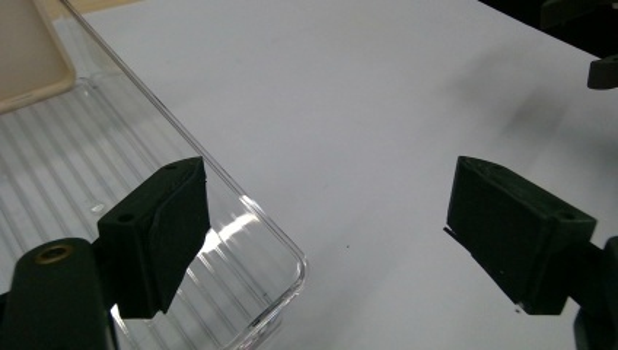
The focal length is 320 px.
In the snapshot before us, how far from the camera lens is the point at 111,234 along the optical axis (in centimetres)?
6.6

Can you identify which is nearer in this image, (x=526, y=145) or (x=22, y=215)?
(x=22, y=215)

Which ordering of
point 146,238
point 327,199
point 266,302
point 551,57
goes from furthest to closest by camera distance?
point 551,57 → point 327,199 → point 266,302 → point 146,238

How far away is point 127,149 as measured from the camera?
0.743 ft

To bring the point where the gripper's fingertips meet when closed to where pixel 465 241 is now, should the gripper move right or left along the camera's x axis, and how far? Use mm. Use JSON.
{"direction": "right", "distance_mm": 37}

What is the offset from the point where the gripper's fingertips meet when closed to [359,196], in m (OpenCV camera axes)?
(0.028, 0.014, 0.127)

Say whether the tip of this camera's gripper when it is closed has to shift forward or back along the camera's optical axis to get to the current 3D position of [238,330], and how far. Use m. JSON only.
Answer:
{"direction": "forward", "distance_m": 0.059}

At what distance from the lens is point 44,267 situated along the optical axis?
0.060 m

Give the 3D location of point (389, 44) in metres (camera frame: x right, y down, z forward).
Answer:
(0.097, -0.156, 0.377)

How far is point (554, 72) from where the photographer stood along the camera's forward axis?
1.329ft

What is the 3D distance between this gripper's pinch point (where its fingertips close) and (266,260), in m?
0.106

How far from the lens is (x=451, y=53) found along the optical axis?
15.32 inches

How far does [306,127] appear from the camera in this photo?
0.888 ft

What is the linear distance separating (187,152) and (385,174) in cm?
15.4

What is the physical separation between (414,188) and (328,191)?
0.233ft

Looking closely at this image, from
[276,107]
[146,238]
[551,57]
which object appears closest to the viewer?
[146,238]

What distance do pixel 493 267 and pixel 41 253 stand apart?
0.106 meters

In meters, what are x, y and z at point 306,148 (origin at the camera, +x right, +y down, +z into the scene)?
(-0.002, -0.022, 0.257)

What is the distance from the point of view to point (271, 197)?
0.224 m

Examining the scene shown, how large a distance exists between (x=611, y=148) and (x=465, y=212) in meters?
0.361

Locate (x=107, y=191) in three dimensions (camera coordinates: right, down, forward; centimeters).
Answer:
(-13.1, 1.1, 20.4)

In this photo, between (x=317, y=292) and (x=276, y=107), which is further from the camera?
(x=276, y=107)

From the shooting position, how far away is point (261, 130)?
26.0 cm

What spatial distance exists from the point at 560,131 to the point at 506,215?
1.108 feet

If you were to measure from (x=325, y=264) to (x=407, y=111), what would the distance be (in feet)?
0.591

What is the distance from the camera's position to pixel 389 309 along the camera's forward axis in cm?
19.2

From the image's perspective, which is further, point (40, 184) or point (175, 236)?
point (40, 184)
